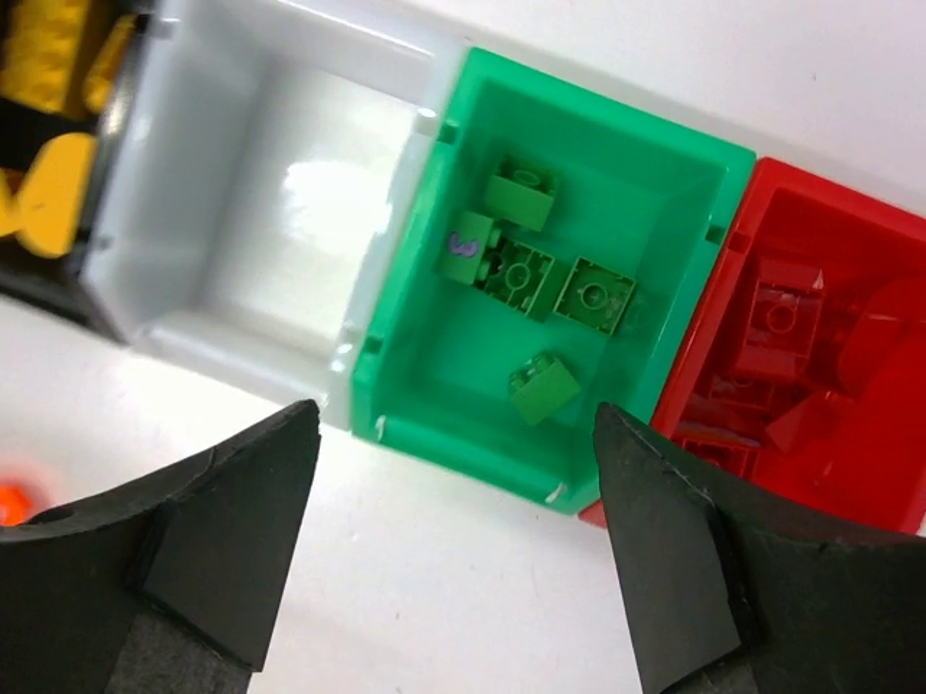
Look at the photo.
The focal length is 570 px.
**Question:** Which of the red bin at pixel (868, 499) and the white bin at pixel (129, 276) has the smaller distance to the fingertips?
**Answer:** My pick is the white bin.

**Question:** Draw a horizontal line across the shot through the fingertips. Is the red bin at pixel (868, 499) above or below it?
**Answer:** In the shot, the red bin at pixel (868, 499) is below the fingertips.

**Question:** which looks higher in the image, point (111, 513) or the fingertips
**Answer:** The fingertips are higher in the image.

